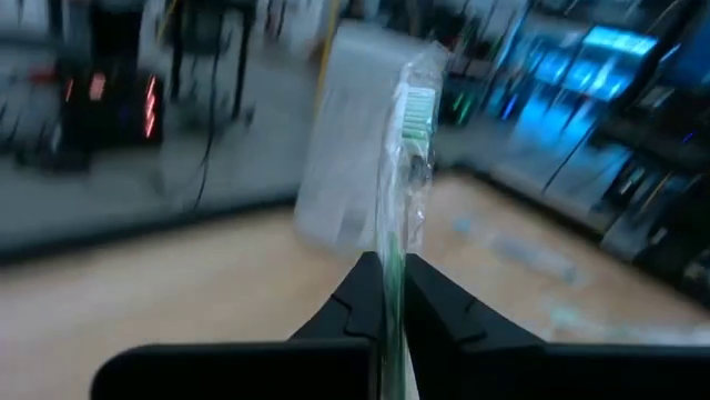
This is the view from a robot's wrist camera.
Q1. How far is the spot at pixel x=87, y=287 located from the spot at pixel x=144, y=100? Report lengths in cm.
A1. 218.5 cm

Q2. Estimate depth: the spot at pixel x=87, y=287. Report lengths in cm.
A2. 27.3 cm

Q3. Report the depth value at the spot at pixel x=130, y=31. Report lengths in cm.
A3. 210.8 cm

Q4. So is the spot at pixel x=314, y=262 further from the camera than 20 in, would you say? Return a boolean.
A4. false

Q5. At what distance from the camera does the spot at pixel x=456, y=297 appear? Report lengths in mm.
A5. 76 mm

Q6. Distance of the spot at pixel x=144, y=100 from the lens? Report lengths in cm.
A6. 208.0 cm

